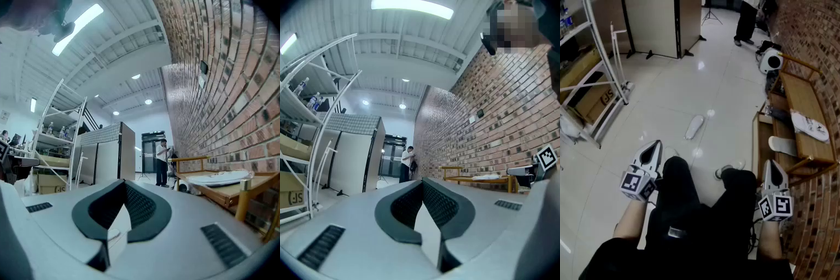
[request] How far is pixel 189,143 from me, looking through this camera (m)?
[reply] 1.59 m from the camera.
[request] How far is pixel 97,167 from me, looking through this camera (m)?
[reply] 2.07 m from the camera.
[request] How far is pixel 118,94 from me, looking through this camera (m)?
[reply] 5.64 m from the camera.
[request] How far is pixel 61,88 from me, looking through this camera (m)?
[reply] 0.85 m from the camera.
